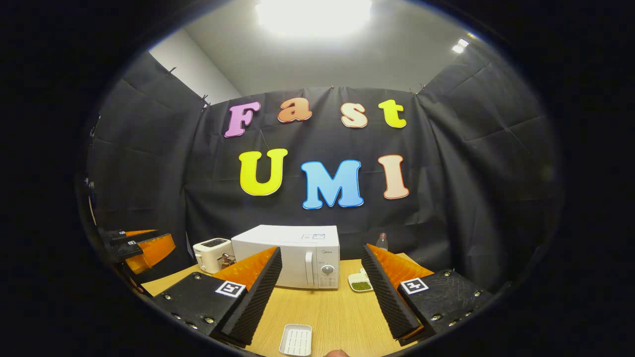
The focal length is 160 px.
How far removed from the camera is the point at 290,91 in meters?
1.071

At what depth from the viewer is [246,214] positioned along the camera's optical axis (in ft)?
2.927

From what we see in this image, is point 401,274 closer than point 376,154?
Yes

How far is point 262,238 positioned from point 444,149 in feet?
3.847

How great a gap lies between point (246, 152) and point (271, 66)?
1.986 m

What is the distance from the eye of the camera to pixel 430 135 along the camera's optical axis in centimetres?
88.2

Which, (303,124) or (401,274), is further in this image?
(303,124)

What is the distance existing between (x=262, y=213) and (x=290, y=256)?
47.3cm

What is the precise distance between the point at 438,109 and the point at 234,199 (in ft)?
5.102

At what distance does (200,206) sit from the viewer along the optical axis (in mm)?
849

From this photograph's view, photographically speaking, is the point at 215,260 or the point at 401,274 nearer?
the point at 401,274

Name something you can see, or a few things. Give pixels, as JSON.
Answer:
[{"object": "ribbed white tray", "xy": [295, 340]}]

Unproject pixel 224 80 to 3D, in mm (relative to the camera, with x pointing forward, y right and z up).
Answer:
(1772, -1574, 1914)

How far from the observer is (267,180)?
0.931m

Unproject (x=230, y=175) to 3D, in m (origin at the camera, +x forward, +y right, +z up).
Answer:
(0.923, -0.578, 0.047)

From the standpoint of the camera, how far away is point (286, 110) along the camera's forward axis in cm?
102.8

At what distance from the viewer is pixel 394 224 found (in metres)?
0.838

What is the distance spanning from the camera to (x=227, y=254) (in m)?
0.565
